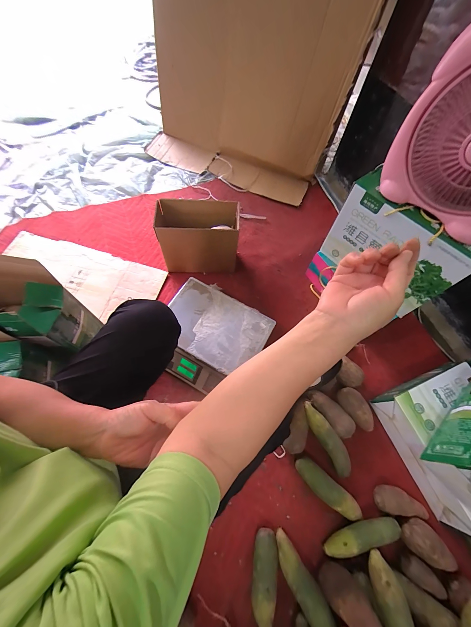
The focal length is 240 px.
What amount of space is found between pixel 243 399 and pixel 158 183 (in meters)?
1.278

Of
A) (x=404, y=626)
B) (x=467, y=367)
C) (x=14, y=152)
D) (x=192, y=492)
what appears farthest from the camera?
(x=14, y=152)

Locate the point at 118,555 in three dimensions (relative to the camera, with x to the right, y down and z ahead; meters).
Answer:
(-0.077, 0.160, 0.158)

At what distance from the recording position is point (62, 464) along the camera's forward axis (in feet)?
0.806

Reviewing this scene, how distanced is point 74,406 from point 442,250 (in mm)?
800

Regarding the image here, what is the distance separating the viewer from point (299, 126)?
3.801ft

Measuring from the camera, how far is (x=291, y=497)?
2.210 ft

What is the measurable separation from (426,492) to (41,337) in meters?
1.088

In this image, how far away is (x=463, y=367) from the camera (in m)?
0.717

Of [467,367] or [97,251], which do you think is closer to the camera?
[467,367]

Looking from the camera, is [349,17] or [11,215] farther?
[11,215]

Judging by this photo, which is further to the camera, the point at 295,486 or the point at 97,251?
the point at 97,251

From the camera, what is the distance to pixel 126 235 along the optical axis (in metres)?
1.055

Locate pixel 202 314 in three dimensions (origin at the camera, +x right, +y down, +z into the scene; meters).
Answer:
(-0.107, 0.003, 0.787)

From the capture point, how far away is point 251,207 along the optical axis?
1177 mm

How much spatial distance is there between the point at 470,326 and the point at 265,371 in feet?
3.351

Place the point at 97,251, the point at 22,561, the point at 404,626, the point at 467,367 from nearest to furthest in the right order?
1. the point at 22,561
2. the point at 404,626
3. the point at 467,367
4. the point at 97,251

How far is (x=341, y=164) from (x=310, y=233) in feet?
1.327

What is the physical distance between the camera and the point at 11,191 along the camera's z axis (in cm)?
116.4

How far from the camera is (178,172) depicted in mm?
1245

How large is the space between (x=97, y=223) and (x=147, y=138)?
2.080 feet

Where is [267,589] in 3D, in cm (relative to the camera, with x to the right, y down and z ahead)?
(7.4, 64.1, 55.0)

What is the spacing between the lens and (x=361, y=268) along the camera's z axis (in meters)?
0.292
